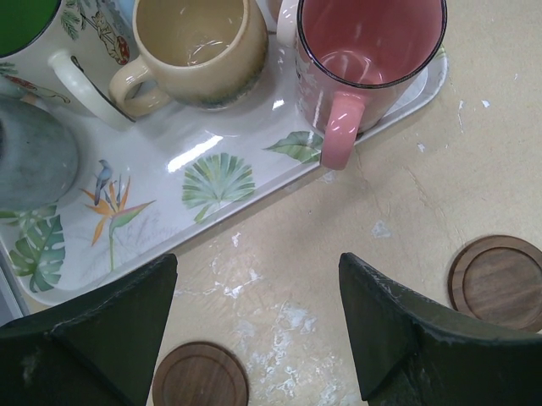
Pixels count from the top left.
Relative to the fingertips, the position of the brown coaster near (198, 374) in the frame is lower.
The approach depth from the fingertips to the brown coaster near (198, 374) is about 7 mm.
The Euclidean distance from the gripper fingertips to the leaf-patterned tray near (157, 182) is 204 mm.
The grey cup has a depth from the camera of 262 mm.
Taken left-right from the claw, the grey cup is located 181 mm to the left.
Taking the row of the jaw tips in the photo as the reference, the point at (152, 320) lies below it.
